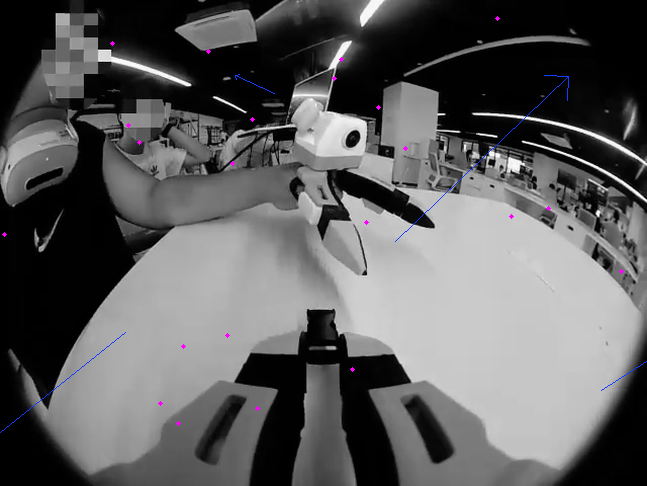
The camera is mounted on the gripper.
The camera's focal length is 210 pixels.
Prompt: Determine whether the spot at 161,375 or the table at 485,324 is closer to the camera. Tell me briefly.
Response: Looks like the spot at 161,375.

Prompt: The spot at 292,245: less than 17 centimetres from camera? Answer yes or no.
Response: No.

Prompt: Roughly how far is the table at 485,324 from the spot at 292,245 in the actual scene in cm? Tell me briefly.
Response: 23.9 centimetres

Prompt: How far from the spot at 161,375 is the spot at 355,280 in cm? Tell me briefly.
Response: Close to 19.1 centimetres.

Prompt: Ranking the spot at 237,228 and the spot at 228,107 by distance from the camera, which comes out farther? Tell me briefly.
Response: the spot at 228,107

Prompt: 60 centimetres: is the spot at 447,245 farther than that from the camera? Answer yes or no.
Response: No.

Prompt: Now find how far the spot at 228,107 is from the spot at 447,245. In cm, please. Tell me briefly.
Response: About 683.3 centimetres, straight-line.

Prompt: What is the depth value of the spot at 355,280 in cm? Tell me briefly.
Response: About 20.8 centimetres from the camera.

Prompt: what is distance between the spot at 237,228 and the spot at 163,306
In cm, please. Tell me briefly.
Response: Approximately 17.6 centimetres.

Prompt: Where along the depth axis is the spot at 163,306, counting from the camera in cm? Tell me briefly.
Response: I'd estimate 15.0 centimetres.

